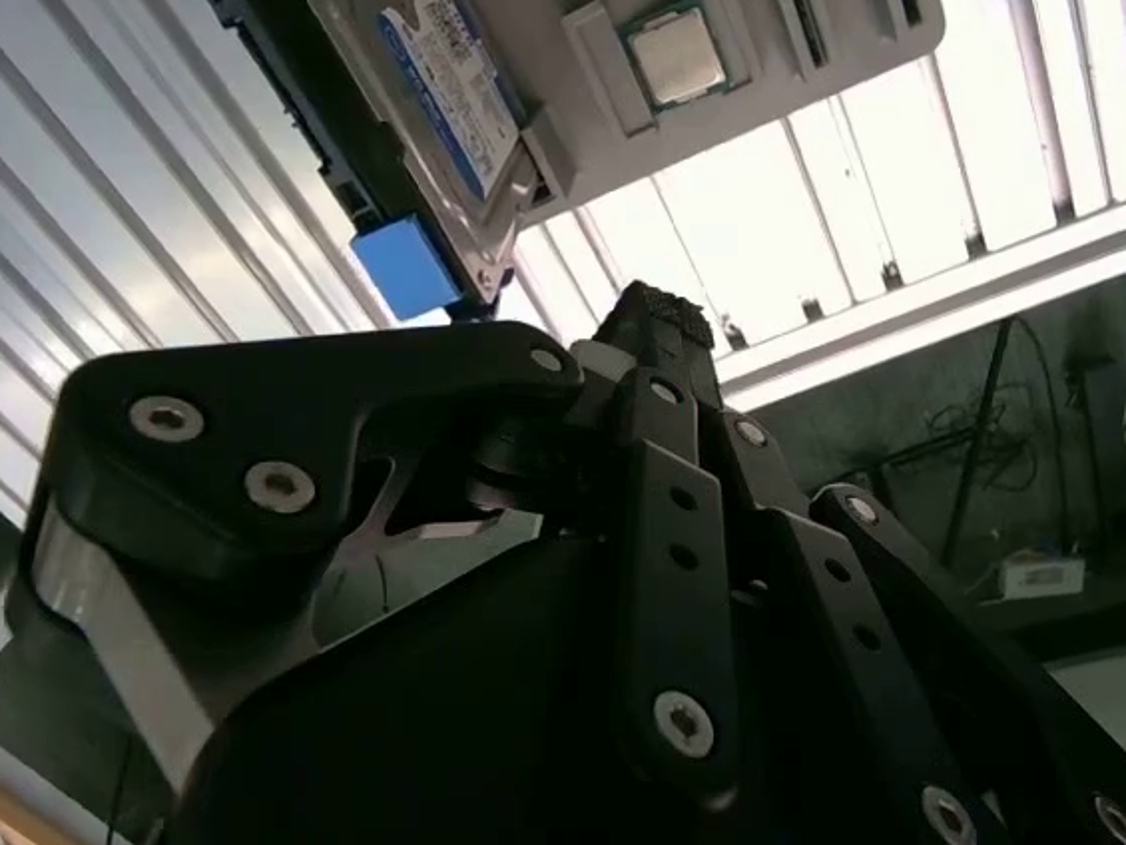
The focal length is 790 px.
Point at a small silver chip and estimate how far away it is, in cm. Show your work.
Position in the image: (674, 48)
Edge pixels: (660, 17), (693, 96)
Span in the image = √((693 − 660)² + (96 − 17)²) = 86 px
Actual span ≈ 3.3 cm
Depth = focal length × actual span ÷ span in the image = 790 × 3.3 ÷ 86 = 30.3 cm
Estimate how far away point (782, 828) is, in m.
0.066
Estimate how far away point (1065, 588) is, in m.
1.620
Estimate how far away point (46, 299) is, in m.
0.408
